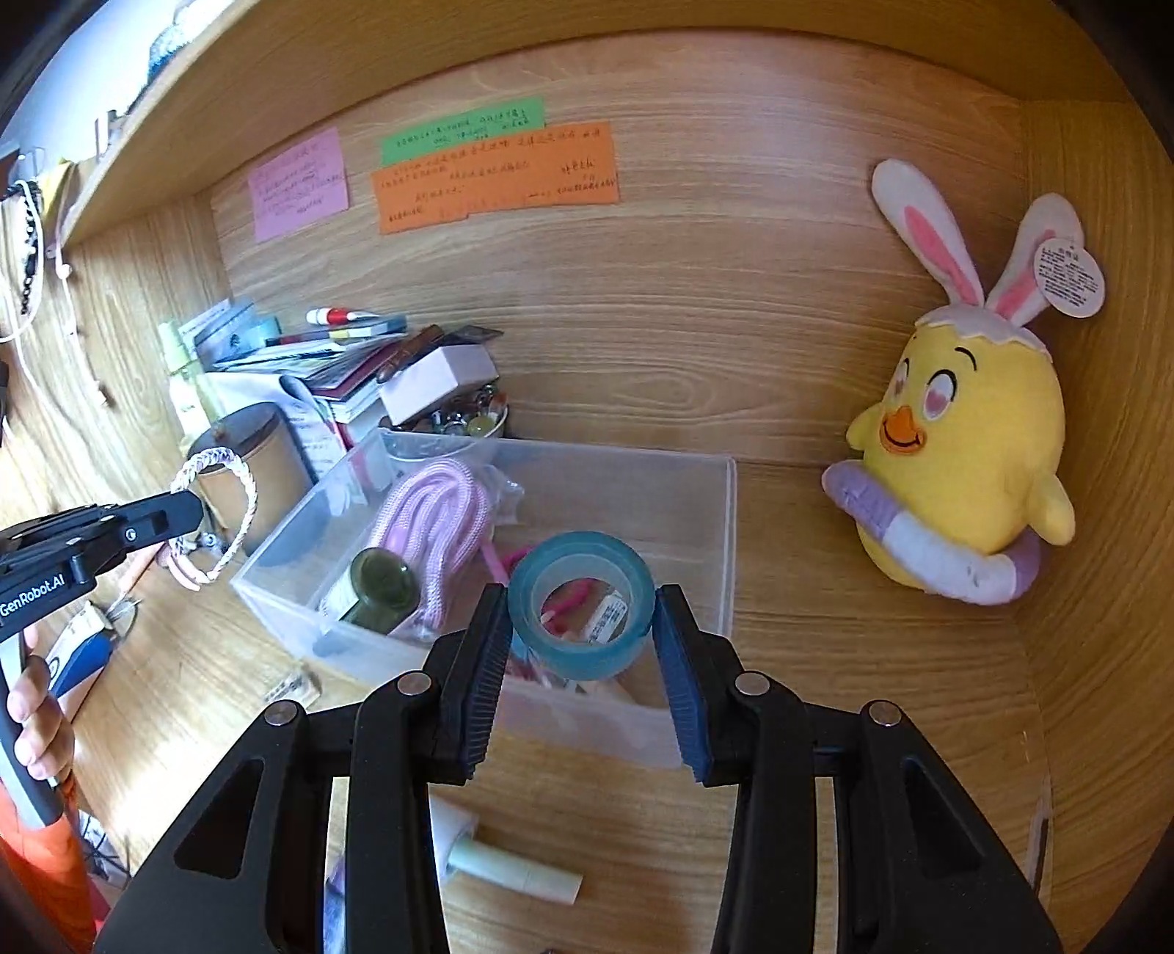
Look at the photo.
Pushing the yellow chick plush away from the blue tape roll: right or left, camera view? Right.
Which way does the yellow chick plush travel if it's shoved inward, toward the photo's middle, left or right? Left.
